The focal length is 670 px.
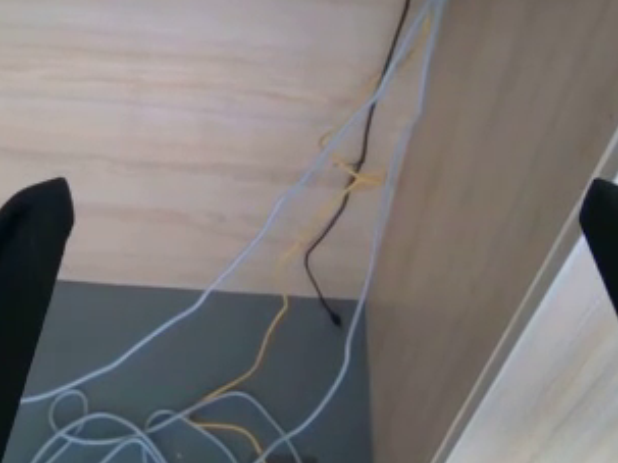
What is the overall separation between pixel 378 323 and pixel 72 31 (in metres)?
0.640

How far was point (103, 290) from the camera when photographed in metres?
1.237

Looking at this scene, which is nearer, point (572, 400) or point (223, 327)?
point (572, 400)

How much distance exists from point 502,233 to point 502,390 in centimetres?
14.0

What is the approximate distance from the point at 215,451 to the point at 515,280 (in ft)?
2.173

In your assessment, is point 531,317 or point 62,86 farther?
point 62,86

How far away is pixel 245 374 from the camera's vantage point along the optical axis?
1157 mm

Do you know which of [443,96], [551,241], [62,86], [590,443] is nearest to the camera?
[551,241]

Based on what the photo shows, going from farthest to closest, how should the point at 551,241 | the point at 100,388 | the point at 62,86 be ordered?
the point at 100,388 > the point at 62,86 > the point at 551,241

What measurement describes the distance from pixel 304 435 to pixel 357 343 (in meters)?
0.192

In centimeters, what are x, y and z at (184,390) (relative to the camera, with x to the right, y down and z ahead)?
(-20.6, 26.6, 112.9)

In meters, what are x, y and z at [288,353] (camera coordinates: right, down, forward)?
(-0.035, 0.214, 1.186)

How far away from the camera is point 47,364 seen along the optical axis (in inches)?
45.28

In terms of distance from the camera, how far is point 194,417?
3.621ft

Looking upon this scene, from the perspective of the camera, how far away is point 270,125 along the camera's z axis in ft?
3.262

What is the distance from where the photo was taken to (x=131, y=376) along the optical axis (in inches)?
44.77

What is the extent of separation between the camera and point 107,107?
0.978m

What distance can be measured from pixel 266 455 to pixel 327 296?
0.316 metres

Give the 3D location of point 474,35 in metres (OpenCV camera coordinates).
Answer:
(0.174, -0.205, 0.728)

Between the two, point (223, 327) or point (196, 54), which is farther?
point (223, 327)

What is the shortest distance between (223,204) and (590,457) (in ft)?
2.122

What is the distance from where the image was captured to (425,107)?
0.908 m

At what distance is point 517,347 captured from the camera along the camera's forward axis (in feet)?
1.873
